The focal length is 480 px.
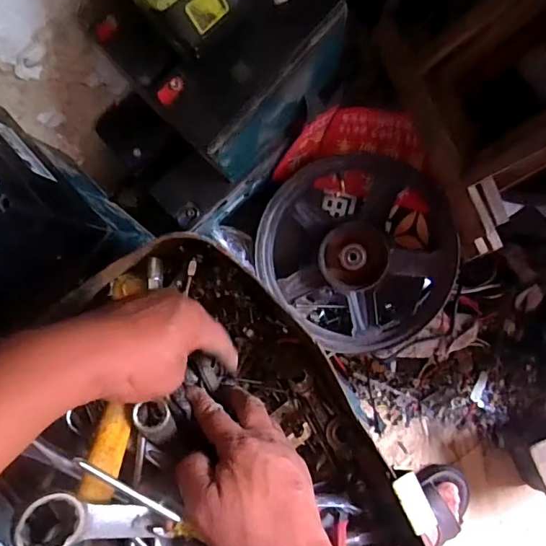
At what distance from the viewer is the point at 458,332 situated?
2.482 feet

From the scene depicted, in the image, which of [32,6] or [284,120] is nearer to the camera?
[32,6]

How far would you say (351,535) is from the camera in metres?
0.425

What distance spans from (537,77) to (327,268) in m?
0.345

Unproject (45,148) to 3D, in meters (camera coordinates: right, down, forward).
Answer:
(-0.254, -0.138, 0.553)

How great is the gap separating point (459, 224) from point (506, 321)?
31.0 centimetres

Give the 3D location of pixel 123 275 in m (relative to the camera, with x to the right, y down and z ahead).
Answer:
(-0.144, 0.004, 0.470)

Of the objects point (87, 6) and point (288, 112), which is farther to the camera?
point (288, 112)

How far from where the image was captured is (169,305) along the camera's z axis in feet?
1.130

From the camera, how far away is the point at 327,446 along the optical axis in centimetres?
47.7

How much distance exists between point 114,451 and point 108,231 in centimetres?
20.8

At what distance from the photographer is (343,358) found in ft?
3.058

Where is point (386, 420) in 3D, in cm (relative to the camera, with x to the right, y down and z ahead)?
(23.0, 30.0, 95.9)

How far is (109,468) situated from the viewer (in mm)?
357

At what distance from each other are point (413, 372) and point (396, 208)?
37.9cm

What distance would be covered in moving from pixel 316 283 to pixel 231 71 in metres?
0.330

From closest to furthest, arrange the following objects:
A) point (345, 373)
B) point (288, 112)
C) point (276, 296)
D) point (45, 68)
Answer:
point (45, 68), point (288, 112), point (276, 296), point (345, 373)

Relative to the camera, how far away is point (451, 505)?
91.4cm

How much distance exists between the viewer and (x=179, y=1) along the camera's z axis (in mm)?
370

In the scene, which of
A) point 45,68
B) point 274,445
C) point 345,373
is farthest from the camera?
point 345,373

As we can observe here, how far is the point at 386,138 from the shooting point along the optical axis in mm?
668

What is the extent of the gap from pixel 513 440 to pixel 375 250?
0.563m
